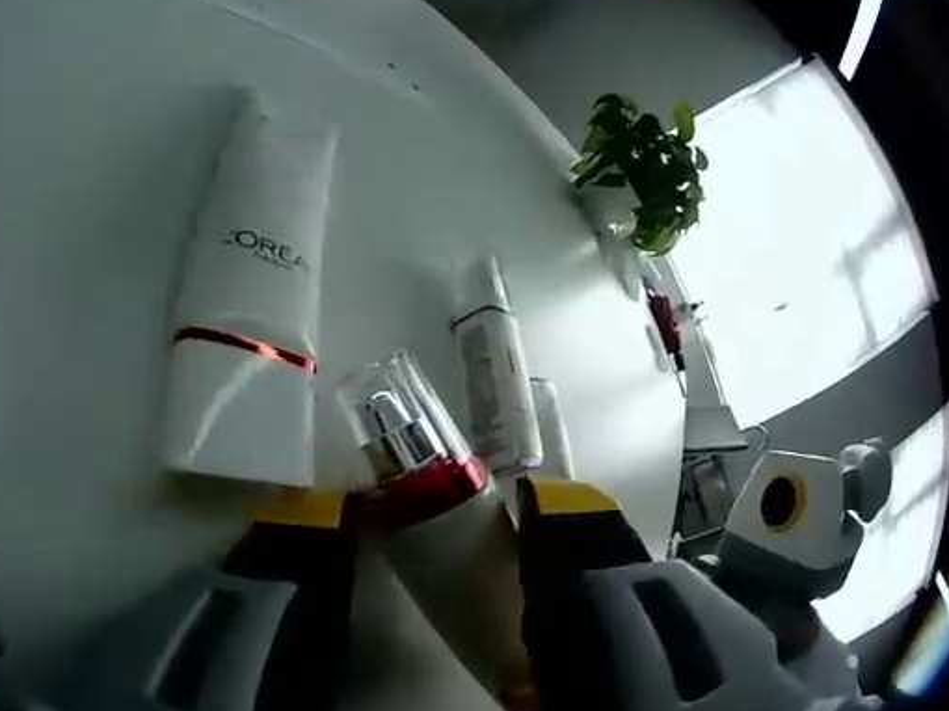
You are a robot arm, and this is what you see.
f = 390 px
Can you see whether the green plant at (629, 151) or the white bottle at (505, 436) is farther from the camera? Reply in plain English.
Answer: Of the green plant at (629, 151) and the white bottle at (505, 436), the more distant from the viewpoint is the green plant.
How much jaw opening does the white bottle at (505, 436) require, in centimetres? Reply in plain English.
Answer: Edge to edge, the white bottle at (505, 436) spans 3.2 cm.
